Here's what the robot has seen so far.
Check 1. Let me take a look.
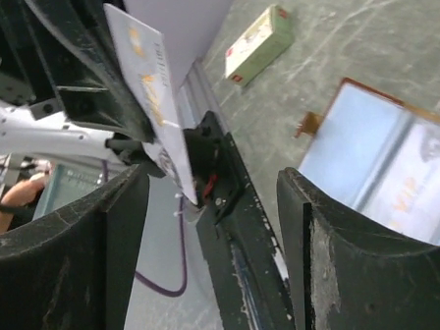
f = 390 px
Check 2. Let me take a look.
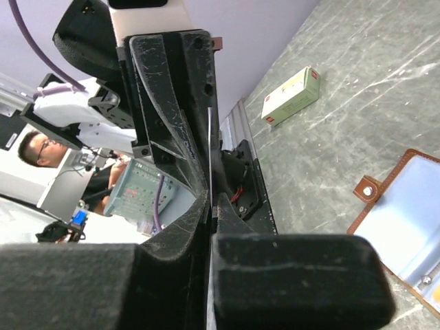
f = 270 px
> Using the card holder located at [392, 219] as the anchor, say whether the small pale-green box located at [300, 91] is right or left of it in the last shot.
left
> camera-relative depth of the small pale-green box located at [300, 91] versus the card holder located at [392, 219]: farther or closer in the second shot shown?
farther
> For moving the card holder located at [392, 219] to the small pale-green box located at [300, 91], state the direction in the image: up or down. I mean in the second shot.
up
